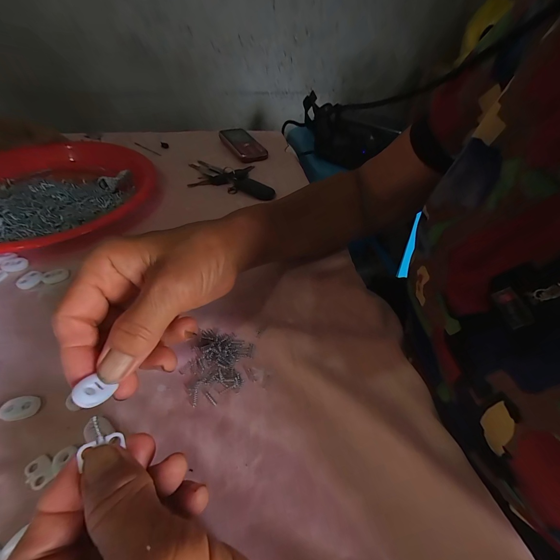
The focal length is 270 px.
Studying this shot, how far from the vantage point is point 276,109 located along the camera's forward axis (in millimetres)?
790

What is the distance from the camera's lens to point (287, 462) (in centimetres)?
17.8

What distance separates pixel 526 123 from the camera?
18.3 cm

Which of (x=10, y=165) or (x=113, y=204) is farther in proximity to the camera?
(x=10, y=165)

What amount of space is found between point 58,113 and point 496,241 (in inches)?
40.86

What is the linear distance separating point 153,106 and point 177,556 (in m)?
0.936

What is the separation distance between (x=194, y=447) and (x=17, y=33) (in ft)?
2.735

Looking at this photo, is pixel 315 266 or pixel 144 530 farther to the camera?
pixel 315 266

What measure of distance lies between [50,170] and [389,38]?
84.6 centimetres

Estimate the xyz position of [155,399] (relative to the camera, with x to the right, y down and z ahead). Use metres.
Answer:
(-0.093, 0.090, 0.202)

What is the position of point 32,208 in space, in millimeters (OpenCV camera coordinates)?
(-289, -83, 321)

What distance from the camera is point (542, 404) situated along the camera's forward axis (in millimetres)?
138

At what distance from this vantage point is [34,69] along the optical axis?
62.0cm

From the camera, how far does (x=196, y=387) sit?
0.681ft

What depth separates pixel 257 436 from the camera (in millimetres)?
187

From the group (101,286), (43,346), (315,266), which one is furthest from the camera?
(315,266)

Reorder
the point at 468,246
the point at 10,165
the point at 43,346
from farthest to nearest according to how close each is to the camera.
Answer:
the point at 10,165 > the point at 43,346 > the point at 468,246

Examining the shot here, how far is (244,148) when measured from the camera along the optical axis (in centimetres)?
48.7

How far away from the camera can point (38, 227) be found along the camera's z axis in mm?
306

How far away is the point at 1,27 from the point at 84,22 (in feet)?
0.482

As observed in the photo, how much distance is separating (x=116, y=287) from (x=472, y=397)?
0.773 ft

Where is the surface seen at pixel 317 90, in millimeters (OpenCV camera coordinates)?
(107, -539, 786)
